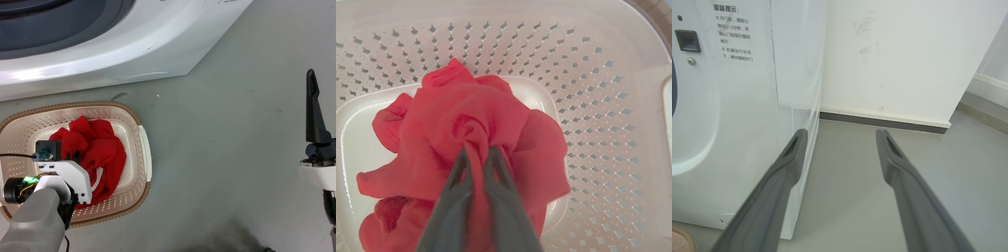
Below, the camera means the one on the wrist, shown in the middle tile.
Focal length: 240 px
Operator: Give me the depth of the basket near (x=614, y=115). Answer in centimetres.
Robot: Roughly 23.3 centimeters.
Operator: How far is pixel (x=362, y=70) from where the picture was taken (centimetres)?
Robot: Roughly 19.6 centimeters.
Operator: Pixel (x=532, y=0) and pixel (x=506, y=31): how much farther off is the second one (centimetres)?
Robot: Roughly 2.9 centimeters.
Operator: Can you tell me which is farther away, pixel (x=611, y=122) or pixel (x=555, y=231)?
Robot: Pixel (x=555, y=231).
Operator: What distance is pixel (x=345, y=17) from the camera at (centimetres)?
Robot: Roughly 13.9 centimeters.
